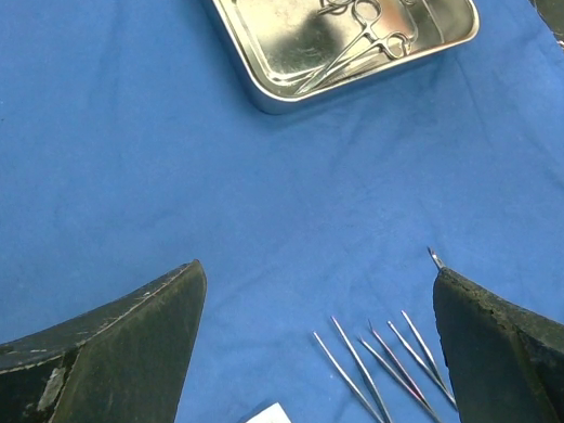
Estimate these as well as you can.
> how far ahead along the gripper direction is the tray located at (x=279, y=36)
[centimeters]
about 28.7 cm
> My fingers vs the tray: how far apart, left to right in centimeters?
left: 3.7 cm
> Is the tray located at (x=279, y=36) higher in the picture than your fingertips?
yes
